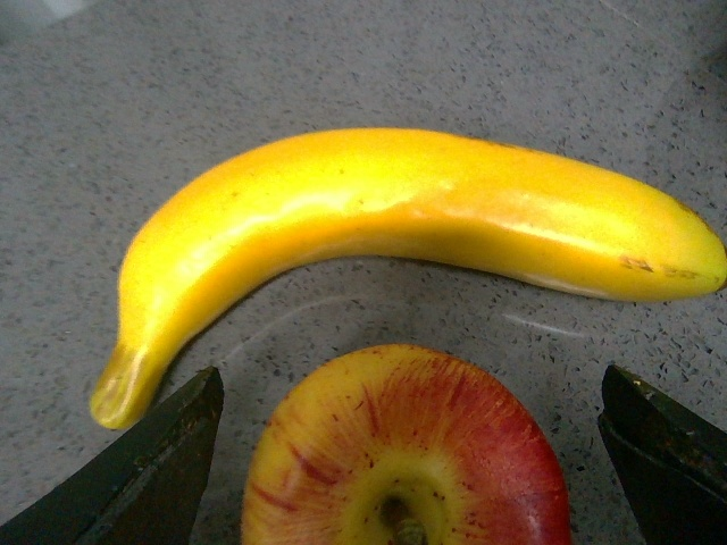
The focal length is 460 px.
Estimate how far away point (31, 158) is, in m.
0.21
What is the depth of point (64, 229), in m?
0.19
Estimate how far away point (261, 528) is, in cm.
7.8
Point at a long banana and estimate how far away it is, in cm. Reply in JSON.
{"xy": [398, 221], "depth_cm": 13.6}
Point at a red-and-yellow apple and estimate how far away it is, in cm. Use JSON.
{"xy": [409, 460], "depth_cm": 7.9}
